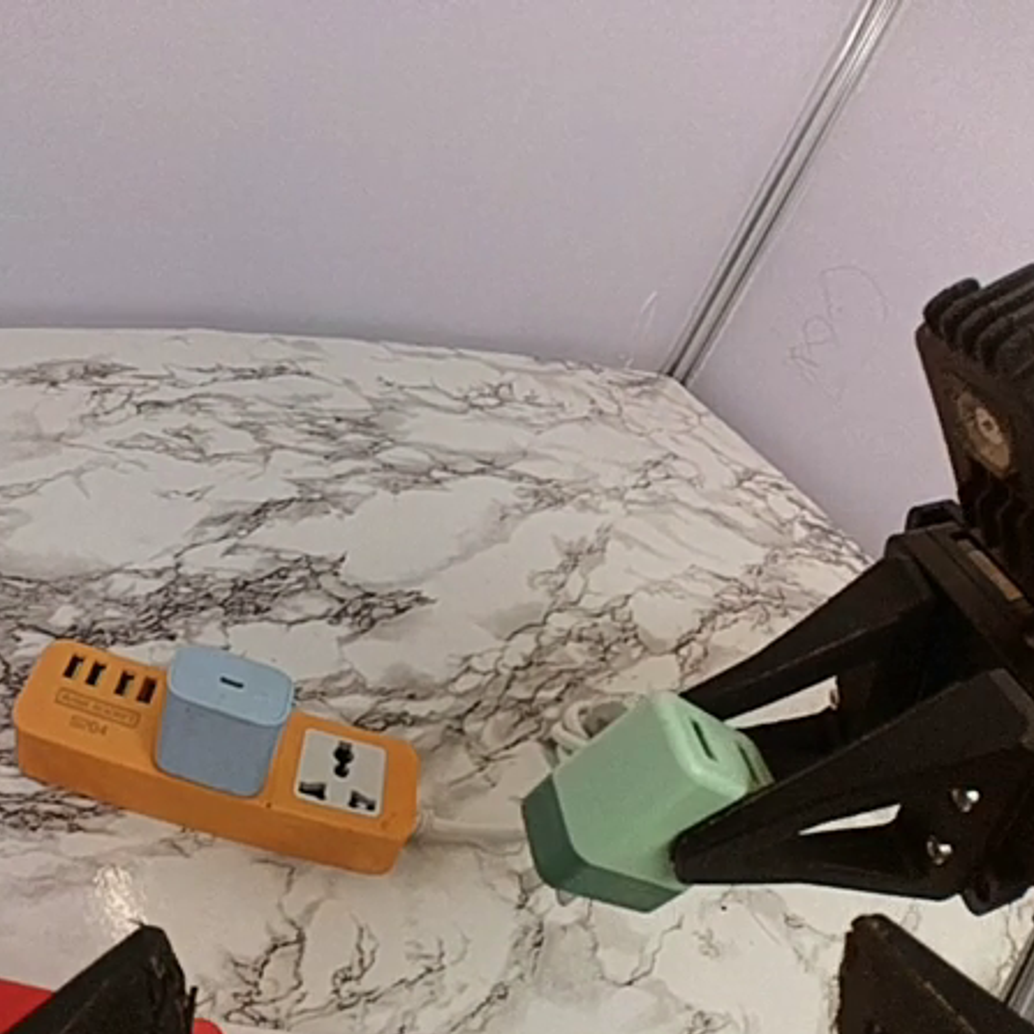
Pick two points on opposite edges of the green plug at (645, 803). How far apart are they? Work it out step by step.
Physical size ≈ 5.0 cm
Opposite edges: (560, 889), (723, 725)
Size in the image = √((723 − 560)² + (889 − 725)²) = 231 px
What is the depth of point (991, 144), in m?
0.647
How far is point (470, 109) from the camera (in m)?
0.591
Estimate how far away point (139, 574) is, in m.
0.362
